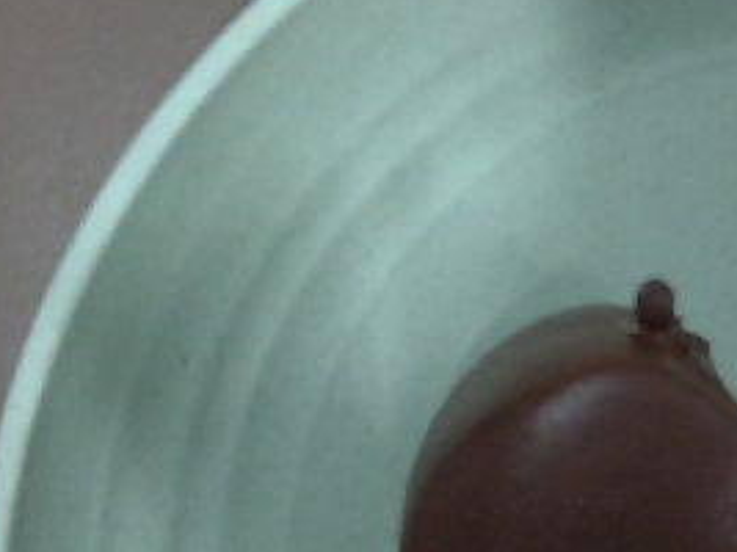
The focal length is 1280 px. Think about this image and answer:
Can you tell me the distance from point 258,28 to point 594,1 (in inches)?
1.59

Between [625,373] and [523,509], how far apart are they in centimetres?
1.6

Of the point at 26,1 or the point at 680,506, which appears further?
the point at 26,1

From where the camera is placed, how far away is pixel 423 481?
0.130 metres

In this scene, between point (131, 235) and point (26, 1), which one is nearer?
point (131, 235)

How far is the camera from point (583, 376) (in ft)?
0.405

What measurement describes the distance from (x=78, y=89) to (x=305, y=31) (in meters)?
0.039

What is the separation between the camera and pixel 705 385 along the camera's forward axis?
0.411 ft

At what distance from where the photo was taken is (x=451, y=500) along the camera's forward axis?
125 millimetres

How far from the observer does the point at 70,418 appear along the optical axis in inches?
5.68

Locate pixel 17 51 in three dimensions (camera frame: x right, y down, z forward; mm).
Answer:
(-43, -28, 160)

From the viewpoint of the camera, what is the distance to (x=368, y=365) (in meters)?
0.158

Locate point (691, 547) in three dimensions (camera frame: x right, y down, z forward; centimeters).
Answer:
(3.1, 2.6, 12.1)

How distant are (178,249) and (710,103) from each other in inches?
2.56

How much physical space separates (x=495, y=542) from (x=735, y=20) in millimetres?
68

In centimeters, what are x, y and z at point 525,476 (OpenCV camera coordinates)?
(1.5, 1.9, 12.3)

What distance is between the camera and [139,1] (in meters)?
0.158

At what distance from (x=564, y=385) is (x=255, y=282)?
0.044 meters

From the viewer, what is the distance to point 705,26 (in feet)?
0.483

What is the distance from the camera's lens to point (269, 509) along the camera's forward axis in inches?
6.34

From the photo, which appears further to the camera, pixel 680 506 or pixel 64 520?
pixel 64 520
